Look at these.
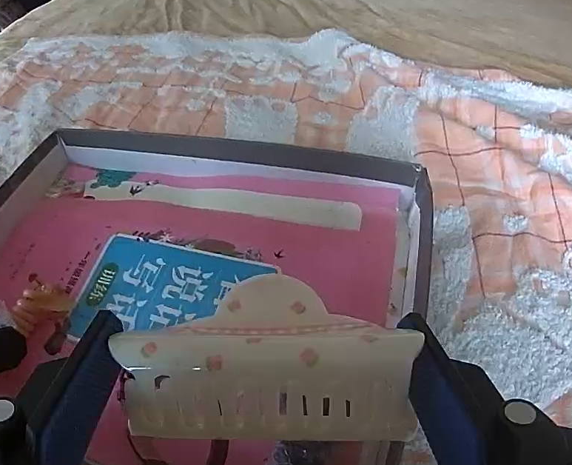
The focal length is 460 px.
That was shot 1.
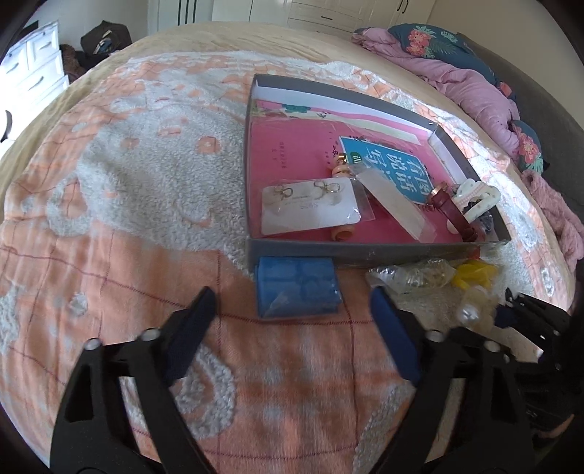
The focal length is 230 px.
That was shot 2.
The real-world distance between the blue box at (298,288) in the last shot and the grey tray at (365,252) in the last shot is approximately 46 mm.
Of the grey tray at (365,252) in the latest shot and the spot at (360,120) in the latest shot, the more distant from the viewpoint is the spot at (360,120) in the latest shot.
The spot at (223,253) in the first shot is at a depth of 290 mm.
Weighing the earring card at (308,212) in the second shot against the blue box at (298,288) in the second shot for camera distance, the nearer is the blue box.
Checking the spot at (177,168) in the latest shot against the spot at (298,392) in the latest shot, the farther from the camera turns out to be the spot at (177,168) in the latest shot.
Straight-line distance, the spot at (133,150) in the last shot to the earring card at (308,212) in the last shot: 178 mm.
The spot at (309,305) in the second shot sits 106 mm from the camera.
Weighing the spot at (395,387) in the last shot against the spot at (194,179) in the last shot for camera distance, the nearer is the spot at (395,387) in the last shot.
